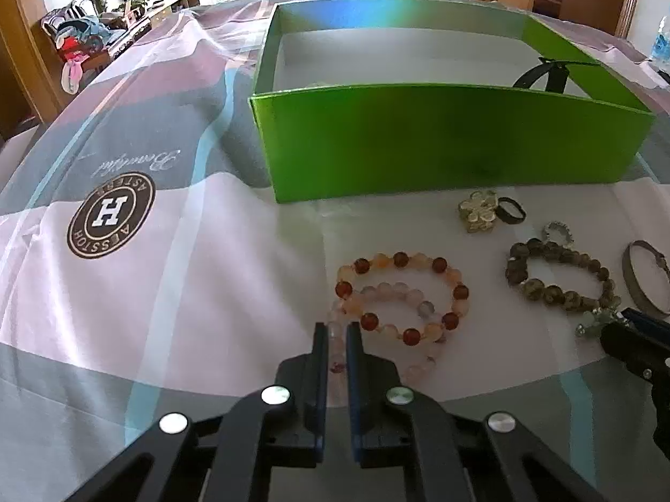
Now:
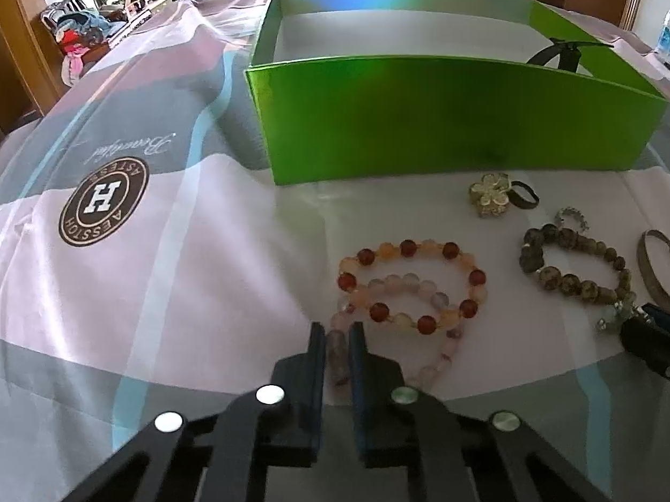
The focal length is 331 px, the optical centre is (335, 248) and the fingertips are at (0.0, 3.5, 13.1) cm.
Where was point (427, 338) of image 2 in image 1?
[412, 348]
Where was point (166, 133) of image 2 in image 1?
[170, 150]
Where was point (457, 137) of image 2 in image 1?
[448, 157]
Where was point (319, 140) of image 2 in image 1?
[318, 162]
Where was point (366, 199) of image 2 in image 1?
[362, 216]
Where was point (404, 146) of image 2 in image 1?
[397, 166]
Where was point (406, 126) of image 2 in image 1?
[399, 148]
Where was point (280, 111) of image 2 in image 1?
[282, 136]
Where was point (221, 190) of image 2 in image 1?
[225, 208]
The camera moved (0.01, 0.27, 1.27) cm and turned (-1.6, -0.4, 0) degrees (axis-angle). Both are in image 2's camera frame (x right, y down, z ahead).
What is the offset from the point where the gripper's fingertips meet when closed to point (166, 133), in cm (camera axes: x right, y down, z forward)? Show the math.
In image 1: (170, 150)
Lens distortion: too large to triangulate
Depth by eye ≈ 22.3 cm
Right of the camera ≈ -13.2 cm
Down from the camera ≈ -8.9 cm
Offset = (right, down, depth) − fingertips = (-13.2, -8.9, 22.3) − (0.0, 3.5, 13.1) = (-13.2, -12.4, 9.2) cm
Between the fingers? no
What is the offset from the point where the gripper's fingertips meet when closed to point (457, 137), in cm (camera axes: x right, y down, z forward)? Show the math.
In image 1: (448, 157)
Lens distortion: too large to triangulate
Depth by eye ≈ 15.8 cm
Right of the camera ≈ 6.4 cm
Down from the camera ≈ -5.8 cm
Offset = (right, down, depth) − fingertips = (6.4, -5.8, 15.8) − (0.0, 3.5, 13.1) = (6.4, -9.3, 2.7) cm
Between the fingers? no
